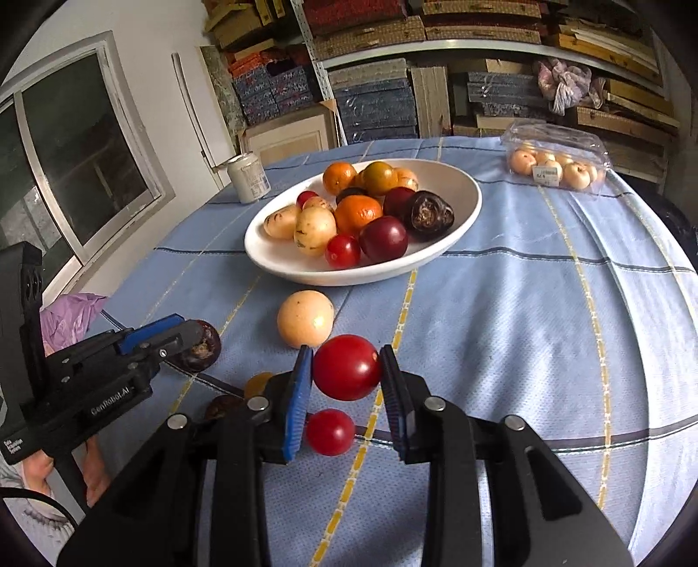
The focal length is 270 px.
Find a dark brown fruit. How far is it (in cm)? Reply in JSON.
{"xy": [427, 217], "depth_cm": 21.9}
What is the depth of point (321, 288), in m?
0.238
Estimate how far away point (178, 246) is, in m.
0.412
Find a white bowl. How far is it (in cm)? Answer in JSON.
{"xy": [282, 253], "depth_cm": 27.5}
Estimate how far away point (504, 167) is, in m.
0.337
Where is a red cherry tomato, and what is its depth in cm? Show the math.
Pixel: (345, 365)
Endpoints: (346, 334), (346, 400)
Size in pixels = 400 - 334 = 66 px
True size ~ 2.9 cm
Depth = focal length * true size / size in pixels = 270 * 2.9 / 66 = 11.9 cm
